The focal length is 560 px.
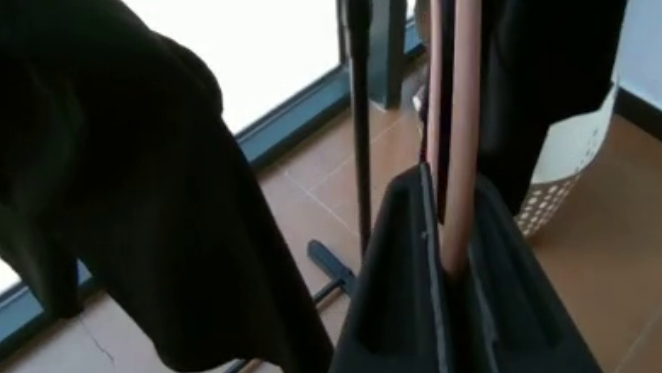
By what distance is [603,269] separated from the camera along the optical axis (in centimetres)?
121.0

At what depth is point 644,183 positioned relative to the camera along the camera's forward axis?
1.32 m

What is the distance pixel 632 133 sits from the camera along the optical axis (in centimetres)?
140.4

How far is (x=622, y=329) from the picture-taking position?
1.13 m

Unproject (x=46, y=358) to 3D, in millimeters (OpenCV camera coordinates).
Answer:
(-598, 367, 1237)

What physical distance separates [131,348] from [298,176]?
559mm

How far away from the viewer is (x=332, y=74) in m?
1.61

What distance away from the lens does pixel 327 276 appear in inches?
49.77

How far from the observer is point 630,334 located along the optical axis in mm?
1121

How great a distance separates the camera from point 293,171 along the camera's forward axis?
4.836 feet

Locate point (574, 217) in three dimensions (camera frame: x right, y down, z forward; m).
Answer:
(0.600, 0.072, 1.292)

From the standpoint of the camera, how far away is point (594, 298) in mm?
1176

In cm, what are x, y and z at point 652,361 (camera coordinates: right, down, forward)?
(68.4, 37.2, 108.2)
